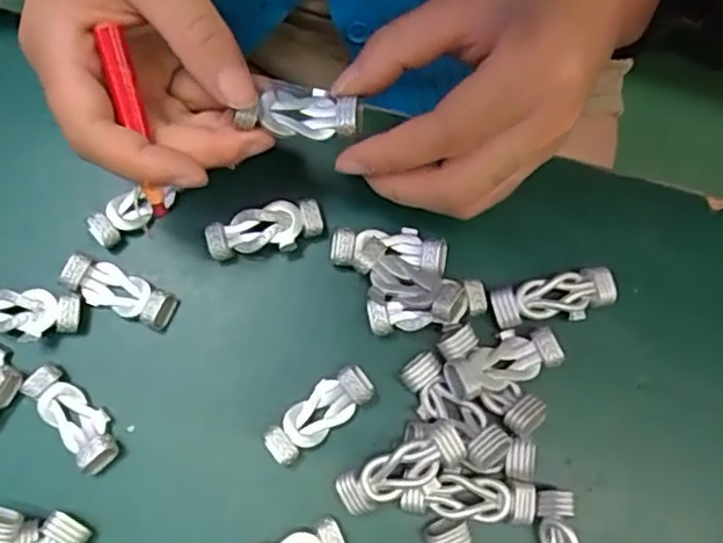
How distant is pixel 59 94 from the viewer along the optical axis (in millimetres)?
206

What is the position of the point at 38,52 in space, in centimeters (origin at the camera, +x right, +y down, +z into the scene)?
(-10.0, -6.7, 20.9)

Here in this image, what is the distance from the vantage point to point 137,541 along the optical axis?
0.775ft

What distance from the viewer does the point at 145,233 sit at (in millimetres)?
263

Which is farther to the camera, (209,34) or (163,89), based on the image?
(163,89)

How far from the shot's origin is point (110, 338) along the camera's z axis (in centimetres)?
25.4

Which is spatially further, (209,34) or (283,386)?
(283,386)

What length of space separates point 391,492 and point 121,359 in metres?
0.110

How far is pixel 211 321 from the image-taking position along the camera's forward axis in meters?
0.255

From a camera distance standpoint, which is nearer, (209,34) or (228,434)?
(209,34)

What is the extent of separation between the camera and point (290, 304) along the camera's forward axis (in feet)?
0.843

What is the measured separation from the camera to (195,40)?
206 millimetres

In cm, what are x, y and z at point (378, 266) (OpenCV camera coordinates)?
(0.6, -0.2, 24.8)

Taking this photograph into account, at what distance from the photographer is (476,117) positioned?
0.202 metres

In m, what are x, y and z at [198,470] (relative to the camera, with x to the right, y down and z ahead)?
(-0.058, 0.071, 0.243)

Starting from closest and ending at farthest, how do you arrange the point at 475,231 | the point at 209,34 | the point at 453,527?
the point at 209,34 → the point at 453,527 → the point at 475,231

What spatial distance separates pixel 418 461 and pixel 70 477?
0.124 metres

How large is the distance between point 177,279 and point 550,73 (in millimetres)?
152

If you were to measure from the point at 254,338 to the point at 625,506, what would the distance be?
14.9cm

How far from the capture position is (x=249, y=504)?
0.241 metres

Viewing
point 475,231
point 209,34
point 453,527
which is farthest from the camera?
point 475,231

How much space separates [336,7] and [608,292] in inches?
7.62

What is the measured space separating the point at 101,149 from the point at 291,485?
5.17 inches
